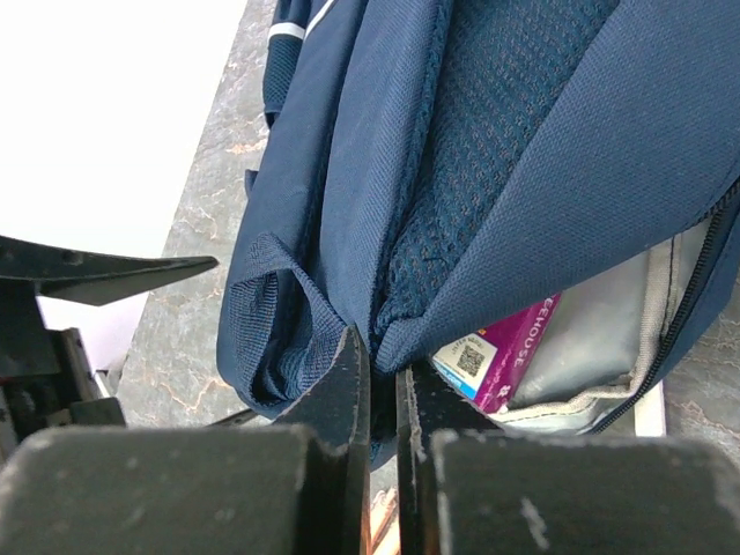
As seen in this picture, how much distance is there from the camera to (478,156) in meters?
0.124

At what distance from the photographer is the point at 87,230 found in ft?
2.199

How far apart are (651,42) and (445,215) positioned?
62mm

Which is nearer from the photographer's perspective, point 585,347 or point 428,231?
point 428,231

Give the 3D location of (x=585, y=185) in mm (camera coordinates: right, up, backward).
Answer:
(50, 22, -114)

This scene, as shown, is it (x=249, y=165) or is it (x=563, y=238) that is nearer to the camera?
(x=563, y=238)

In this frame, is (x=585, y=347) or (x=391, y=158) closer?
(x=391, y=158)

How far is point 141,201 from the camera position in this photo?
2.293ft

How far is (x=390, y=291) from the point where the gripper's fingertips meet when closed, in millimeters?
30

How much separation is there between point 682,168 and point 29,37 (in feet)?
2.248

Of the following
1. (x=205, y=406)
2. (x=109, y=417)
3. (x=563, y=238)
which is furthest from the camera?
(x=205, y=406)

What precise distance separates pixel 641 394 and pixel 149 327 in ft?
1.930

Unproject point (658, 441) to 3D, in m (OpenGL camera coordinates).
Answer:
(0.020, -0.011, -0.033)

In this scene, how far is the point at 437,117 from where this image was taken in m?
0.135

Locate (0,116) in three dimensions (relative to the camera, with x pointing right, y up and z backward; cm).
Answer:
(-41.5, 18.2, -57.7)

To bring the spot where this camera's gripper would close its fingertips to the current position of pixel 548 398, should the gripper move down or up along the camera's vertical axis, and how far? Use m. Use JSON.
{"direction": "down", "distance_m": 0.037}

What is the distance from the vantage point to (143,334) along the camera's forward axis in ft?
2.136

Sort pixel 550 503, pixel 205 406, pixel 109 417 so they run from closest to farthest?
1. pixel 550 503
2. pixel 109 417
3. pixel 205 406

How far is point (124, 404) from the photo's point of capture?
0.658 metres

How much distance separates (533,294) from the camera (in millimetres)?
118

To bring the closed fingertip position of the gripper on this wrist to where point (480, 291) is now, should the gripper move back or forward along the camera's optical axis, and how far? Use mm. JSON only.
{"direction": "back", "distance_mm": 36}

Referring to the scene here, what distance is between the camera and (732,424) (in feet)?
0.671

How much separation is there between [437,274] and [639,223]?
52mm

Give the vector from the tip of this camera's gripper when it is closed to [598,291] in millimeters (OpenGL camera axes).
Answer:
(95, 11, -66)

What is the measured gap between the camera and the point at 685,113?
0.379ft

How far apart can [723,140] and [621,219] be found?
32 millimetres
